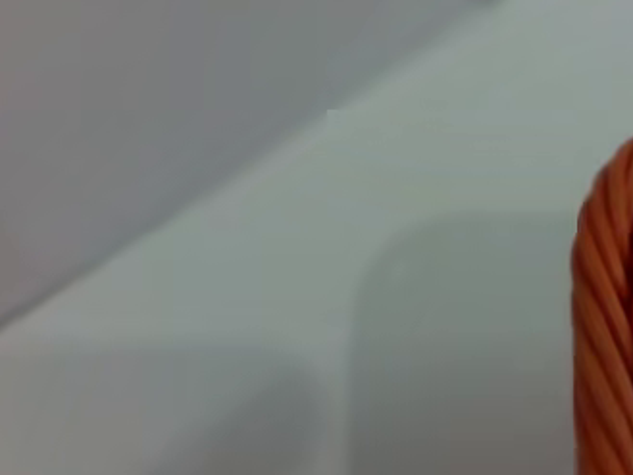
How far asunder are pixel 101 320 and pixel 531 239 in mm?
120

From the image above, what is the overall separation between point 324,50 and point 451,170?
0.050 m

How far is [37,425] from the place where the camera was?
0.986 ft

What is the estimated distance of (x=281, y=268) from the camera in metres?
0.321

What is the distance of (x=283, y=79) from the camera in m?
0.324

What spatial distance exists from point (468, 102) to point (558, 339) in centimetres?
7.8

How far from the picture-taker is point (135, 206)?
0.317m

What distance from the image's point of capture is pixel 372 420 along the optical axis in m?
0.300

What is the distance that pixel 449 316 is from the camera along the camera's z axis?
0.314 m

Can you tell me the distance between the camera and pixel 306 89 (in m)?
0.336

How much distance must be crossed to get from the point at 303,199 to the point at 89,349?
72mm

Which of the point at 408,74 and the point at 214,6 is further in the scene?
the point at 408,74

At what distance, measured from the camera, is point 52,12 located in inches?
9.52

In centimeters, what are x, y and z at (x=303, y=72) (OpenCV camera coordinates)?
(-0.4, -4.6, 32.7)

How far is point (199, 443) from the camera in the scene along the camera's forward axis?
298mm

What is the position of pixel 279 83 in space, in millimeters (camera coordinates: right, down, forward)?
(-10, -43, 324)

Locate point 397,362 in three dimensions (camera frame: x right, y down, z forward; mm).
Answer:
(21, 33, 308)

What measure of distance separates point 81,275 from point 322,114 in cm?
8.4

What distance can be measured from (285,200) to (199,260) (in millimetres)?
30
